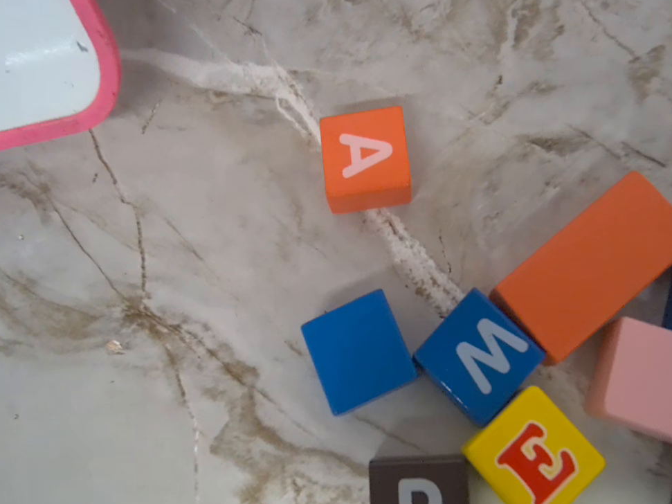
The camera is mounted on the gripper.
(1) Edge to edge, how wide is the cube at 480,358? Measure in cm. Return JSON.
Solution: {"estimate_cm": 3.0}
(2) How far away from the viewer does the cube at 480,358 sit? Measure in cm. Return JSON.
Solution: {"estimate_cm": 14.5}
